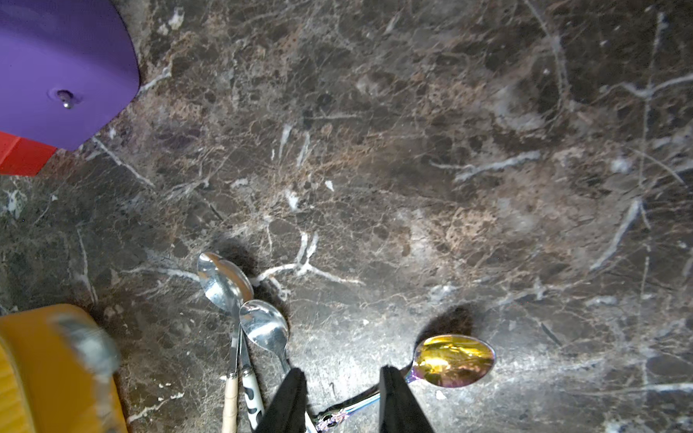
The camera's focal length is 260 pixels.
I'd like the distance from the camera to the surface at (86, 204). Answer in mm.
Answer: Approximately 241 mm.
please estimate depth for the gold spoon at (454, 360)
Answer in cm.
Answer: 16.0 cm.
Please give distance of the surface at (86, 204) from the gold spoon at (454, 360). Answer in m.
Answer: Around 0.339 m.
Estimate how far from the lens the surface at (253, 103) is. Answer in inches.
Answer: That's 7.7 in.
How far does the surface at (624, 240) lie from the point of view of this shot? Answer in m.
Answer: It's about 0.150 m away.
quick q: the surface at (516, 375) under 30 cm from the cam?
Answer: yep
